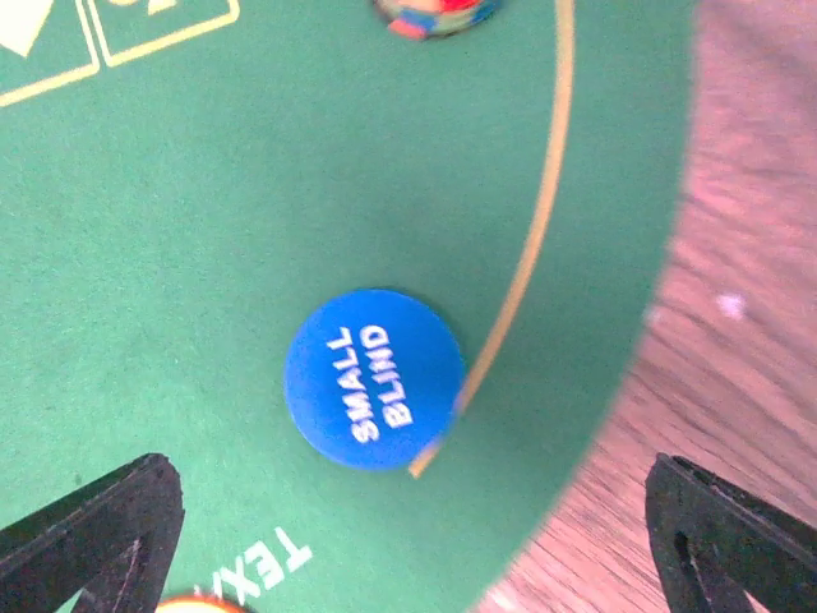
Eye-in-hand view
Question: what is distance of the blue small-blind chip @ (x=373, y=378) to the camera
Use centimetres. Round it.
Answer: Roughly 14 cm

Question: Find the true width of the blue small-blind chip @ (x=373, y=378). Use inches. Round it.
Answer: Roughly 2 in

